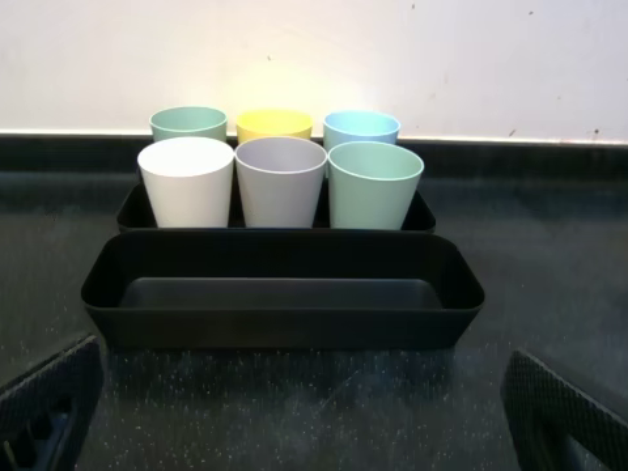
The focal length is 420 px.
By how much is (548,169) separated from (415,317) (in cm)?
42.1

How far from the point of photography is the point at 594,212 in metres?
0.521

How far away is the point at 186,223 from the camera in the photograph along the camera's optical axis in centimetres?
35.5

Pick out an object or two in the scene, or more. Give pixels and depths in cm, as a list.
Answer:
- pale wall (289, 52): 51.9 cm

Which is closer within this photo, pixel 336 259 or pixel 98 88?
pixel 336 259

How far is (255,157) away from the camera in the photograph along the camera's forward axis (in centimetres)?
40.6

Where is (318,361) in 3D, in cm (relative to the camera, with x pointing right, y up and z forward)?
(0.3, -8.9, 29.8)

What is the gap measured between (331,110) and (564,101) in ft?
1.012

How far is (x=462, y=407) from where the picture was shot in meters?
0.275

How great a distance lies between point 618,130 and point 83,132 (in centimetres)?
72.6

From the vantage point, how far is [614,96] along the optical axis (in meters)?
0.587

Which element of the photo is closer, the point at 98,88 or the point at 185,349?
the point at 185,349

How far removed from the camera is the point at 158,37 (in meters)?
0.494

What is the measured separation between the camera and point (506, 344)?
0.322m

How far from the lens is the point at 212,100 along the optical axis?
53.7 cm

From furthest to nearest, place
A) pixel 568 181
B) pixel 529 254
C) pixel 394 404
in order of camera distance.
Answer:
pixel 568 181
pixel 529 254
pixel 394 404

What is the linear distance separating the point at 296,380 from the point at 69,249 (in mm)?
257

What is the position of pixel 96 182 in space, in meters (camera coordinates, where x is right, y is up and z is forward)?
(-0.272, 0.066, 0.507)
